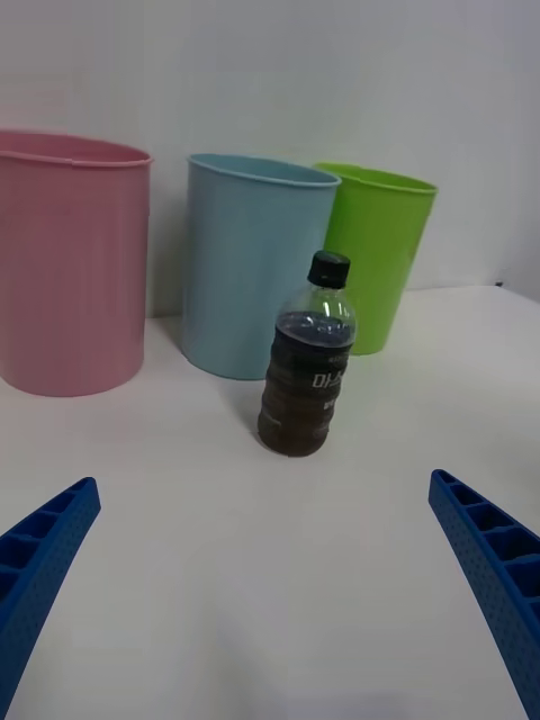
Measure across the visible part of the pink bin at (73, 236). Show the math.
Real span ≈ 26.6 cm
Opposite edges: (75, 137), (75, 395)
Apparent span = 395 - 137 = 258 px
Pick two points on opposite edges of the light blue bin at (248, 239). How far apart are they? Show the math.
Real span ≈ 26.7 cm
Opposite edges: (219, 375), (267, 159)
Apparent span = √((267 - 219)² + (375 - 159)²) = 221 px
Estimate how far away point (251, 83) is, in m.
0.520
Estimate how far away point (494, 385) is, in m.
0.586
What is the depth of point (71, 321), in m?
0.400
